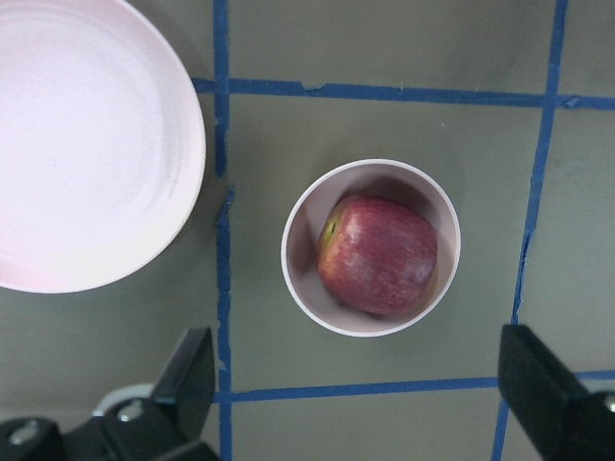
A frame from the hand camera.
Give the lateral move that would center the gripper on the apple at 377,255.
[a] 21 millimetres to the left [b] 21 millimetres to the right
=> b
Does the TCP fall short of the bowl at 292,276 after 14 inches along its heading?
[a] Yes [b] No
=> b
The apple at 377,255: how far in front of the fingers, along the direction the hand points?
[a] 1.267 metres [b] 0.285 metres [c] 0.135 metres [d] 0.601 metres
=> c
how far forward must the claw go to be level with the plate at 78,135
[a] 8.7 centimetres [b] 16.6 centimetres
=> b
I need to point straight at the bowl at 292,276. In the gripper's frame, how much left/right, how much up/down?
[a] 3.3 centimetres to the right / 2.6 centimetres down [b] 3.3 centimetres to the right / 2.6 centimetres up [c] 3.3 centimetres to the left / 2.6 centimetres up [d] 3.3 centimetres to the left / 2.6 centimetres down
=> d
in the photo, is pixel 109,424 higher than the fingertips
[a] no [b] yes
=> a
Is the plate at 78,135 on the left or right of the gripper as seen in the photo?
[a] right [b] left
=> b
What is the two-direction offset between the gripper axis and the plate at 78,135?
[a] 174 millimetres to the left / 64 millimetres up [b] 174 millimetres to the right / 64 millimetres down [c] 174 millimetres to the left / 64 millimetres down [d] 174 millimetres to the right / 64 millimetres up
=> a
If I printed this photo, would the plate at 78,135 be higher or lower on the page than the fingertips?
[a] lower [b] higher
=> b
